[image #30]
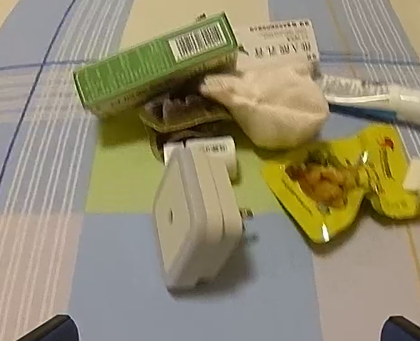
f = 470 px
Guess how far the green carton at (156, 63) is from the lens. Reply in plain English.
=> 315mm or so.
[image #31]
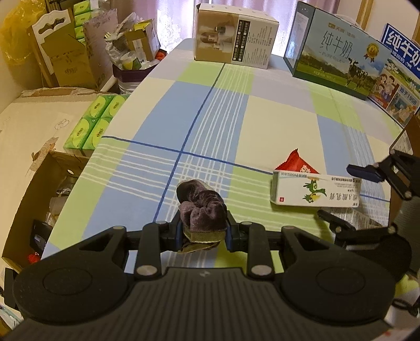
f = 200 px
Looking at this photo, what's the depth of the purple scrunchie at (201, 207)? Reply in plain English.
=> Estimated at 127mm.
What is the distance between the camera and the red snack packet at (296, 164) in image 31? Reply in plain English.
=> Roughly 235mm.
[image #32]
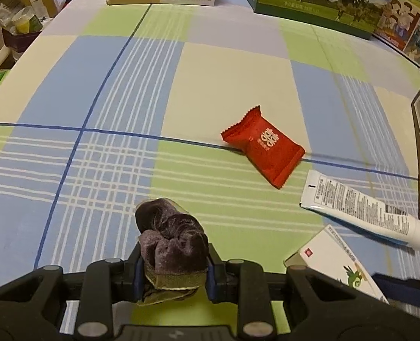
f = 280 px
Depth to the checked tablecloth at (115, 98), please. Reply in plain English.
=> Around 266mm.
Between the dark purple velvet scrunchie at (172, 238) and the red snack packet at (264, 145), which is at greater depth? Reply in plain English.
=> Probably the red snack packet.
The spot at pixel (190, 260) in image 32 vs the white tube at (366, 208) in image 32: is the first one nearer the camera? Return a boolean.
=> true
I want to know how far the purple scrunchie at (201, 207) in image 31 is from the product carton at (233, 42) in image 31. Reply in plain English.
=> Just about 402mm.
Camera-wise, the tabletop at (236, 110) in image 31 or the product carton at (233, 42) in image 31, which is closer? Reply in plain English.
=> The nearer one is the tabletop.
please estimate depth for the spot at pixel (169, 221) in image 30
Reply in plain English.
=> It's about 263mm away.
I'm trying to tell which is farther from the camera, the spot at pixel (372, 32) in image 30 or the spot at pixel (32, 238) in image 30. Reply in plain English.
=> The farther one is the spot at pixel (372, 32) in image 30.
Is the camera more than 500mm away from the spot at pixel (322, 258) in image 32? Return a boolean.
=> false
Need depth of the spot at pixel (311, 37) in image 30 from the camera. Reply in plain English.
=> 376mm.
